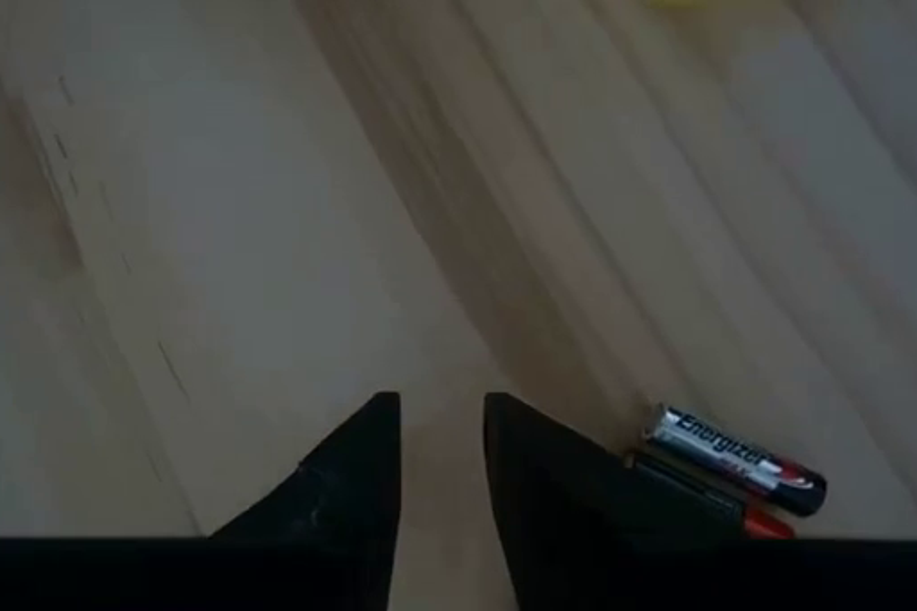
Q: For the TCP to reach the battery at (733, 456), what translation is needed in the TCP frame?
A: 9.0 centimetres to the right / 3.9 centimetres down / 4.6 centimetres forward
